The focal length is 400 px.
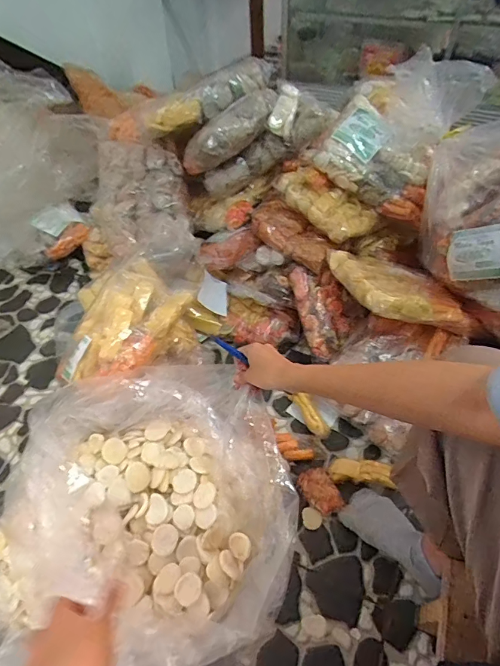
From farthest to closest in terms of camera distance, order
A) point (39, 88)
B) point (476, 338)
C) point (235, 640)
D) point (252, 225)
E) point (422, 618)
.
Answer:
1. point (39, 88)
2. point (252, 225)
3. point (476, 338)
4. point (422, 618)
5. point (235, 640)

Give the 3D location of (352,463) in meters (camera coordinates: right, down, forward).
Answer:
(0.177, 0.226, 0.690)

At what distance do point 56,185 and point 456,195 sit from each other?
97.4cm

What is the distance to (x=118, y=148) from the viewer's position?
919mm

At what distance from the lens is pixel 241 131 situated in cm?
77.1

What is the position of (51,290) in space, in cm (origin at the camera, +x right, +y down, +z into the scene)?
(-50.7, -10.8, 101.9)

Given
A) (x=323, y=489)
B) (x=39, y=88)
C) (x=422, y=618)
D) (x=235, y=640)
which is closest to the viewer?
(x=235, y=640)

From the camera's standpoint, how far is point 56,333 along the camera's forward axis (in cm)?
92.3

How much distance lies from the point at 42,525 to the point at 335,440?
495 mm

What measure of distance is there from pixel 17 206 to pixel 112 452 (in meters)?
0.735

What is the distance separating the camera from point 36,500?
0.498 m

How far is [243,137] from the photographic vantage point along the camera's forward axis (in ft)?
2.577

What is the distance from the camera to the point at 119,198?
901 millimetres

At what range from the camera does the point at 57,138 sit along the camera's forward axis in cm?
99.4

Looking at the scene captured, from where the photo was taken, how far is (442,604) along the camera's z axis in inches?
19.44

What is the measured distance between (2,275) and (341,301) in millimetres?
882

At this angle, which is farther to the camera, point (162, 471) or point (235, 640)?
point (162, 471)

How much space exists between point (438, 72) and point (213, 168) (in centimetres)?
44.3

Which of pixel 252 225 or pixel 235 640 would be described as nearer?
pixel 235 640

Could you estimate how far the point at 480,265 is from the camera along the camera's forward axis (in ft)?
2.137

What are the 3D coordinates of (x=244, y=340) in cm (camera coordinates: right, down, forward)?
(-1.3, 1.6, 87.9)

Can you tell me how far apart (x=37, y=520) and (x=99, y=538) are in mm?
90

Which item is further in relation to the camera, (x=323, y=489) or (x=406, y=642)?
(x=323, y=489)
